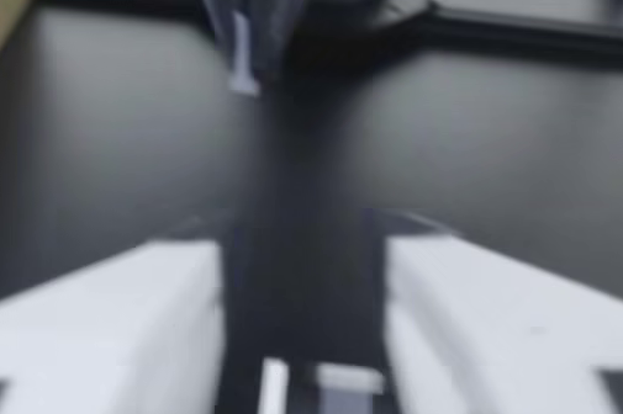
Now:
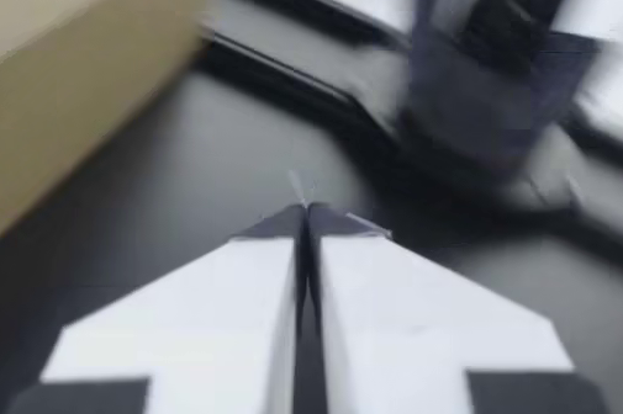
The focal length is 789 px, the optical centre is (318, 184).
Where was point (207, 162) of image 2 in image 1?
[78, 91]
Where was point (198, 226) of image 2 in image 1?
[85, 152]
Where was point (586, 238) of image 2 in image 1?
[460, 39]
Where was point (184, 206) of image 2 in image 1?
[67, 139]
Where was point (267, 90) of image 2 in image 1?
[118, 3]
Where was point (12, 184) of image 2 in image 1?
out of view
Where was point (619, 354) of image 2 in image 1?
[510, 133]
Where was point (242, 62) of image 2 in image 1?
out of view
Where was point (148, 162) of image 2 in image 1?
[21, 110]
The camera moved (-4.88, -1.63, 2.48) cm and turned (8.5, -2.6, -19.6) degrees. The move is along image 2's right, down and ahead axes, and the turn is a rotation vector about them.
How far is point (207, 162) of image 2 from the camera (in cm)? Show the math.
Match in image 1: (78, 91)
Lens distortion: small
Without the rotation = (78, 91) rotated by (-8.5, 2.6, 19.6) degrees = (143, 140)
Shift in x = 143 - 207 = -64 px
Pixels from centre = 143 - 318 = -175 px
Depth = (focal length * move right - pixels from centre * move ahead) / shift = (789 * (-4.88) - (-175) * 2.48) / (-64) = (-3850.32 - (-434)) / (-64) = -3416.32 / (-64) = 53.4 cm
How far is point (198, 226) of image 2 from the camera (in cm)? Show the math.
Match in image 1: (85, 152)
Lens distortion: small
Without the rotation = (85, 152) rotated by (-8.5, 2.6, 19.6) degrees = (127, 197)
Shift in x = 127 - 198 = -71 px
Pixels from centre = 127 - 318 = -191 px
Depth = (focal length * move right - pixels from centre * move ahead) / shift = (789 * (-4.88) - (-191) * 2.48) / (-71) = (-3850.32 - (-473.68)) / (-71) = -3376.64 / (-71) = 47.6 cm
